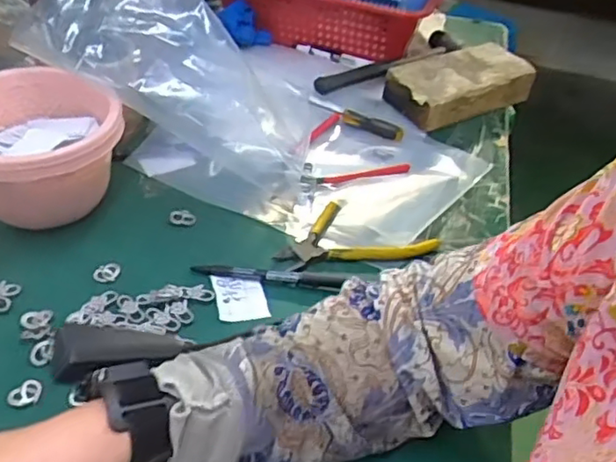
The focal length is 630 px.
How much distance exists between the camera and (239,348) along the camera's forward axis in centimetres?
36.2

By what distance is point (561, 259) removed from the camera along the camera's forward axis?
316 mm

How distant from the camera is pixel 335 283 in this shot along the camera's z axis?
539mm

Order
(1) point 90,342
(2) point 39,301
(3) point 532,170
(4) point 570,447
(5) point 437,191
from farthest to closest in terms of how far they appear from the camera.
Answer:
(3) point 532,170
(5) point 437,191
(2) point 39,301
(1) point 90,342
(4) point 570,447

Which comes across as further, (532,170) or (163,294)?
(532,170)

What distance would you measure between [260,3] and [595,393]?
0.710m

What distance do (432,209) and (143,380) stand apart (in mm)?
384

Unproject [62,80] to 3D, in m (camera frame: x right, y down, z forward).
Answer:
(-0.234, -0.144, 0.599)

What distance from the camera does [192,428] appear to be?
0.326m

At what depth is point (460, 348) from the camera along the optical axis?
0.372 meters

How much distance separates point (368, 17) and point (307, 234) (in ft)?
1.155

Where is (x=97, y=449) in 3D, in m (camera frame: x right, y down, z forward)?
(-0.103, 0.106, 0.306)

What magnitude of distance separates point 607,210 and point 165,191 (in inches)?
17.14

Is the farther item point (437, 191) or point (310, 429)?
point (437, 191)

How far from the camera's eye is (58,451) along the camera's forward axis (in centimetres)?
30.0

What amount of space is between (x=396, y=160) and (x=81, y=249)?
344mm

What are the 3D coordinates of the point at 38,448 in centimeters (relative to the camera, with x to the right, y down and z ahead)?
(-12.8, 10.3, 29.8)

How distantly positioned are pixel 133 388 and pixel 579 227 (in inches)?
9.53

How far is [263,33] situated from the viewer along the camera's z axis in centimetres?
86.0

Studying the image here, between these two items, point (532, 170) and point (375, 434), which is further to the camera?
point (532, 170)

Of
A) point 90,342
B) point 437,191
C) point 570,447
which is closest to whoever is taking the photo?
point 570,447

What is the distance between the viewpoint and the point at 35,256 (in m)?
0.539

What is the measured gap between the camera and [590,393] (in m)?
0.282
